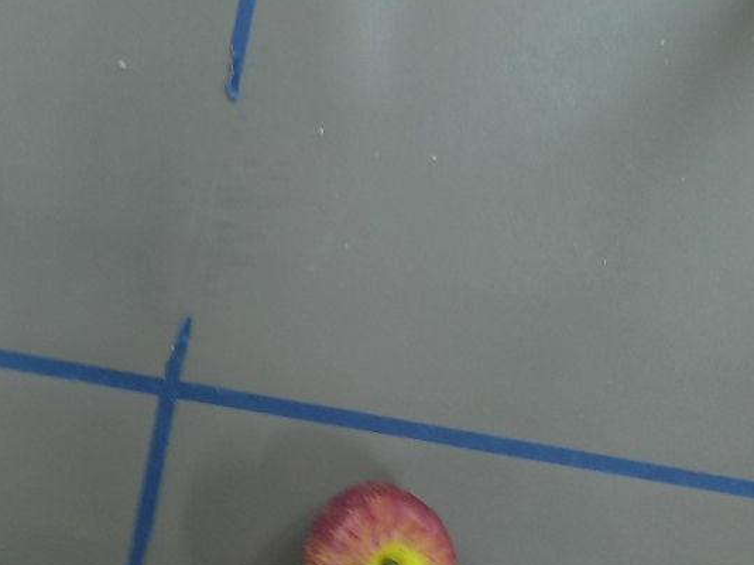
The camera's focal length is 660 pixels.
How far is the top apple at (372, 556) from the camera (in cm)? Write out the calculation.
Actual size ~ 7.1 cm
Edge pixels: (305, 561), (454, 551)
Apparent size = sqrt((454 - 305)**2 + (561 - 551)**2) = 149 px
Distance from the camera = focal length * actual size / apparent size = 660 * 7.1 / 149 = 31.4 cm
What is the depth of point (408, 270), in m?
0.384
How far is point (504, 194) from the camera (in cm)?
39.6
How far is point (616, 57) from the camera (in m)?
0.416
